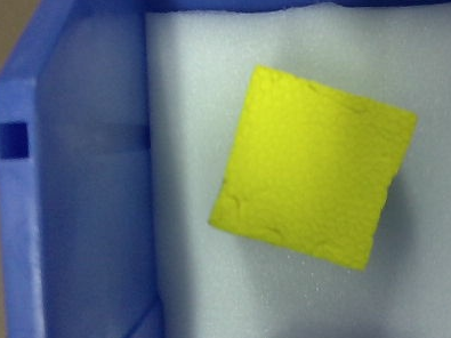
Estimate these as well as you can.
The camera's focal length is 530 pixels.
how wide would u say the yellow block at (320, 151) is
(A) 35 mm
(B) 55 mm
(B) 55 mm

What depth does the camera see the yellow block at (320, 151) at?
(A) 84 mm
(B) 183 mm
(B) 183 mm

